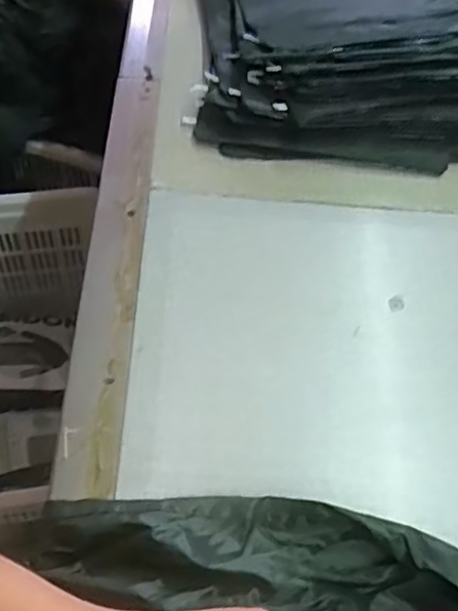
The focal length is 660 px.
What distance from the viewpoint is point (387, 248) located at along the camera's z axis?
25.36 inches

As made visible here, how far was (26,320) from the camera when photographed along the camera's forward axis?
134.7 cm

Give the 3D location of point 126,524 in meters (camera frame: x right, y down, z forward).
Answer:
(-0.072, 0.154, 0.451)

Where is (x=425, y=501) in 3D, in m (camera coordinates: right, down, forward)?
(0.153, 0.153, 0.508)

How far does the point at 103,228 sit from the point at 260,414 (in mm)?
251

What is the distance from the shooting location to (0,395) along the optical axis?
48.44 inches

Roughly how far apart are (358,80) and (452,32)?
13.8 centimetres

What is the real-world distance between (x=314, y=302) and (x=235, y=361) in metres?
0.098

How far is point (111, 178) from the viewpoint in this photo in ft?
2.201

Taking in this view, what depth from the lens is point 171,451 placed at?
50.7cm

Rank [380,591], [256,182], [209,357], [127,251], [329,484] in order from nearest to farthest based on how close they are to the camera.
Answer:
1. [380,591]
2. [329,484]
3. [209,357]
4. [127,251]
5. [256,182]

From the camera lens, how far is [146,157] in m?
0.686

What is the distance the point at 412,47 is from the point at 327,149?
0.145 m

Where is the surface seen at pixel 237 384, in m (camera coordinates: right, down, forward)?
(0.007, 0.067, 0.551)

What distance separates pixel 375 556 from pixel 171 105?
0.506 meters

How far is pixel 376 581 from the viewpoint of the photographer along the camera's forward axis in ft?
1.488

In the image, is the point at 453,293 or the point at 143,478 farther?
the point at 453,293

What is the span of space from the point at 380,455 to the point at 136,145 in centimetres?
39.9

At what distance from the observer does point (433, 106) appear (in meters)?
0.719

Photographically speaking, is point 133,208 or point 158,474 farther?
point 133,208

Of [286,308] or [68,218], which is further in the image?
[68,218]

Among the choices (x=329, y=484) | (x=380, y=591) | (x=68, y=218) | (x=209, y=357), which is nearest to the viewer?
(x=380, y=591)

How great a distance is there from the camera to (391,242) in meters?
0.649
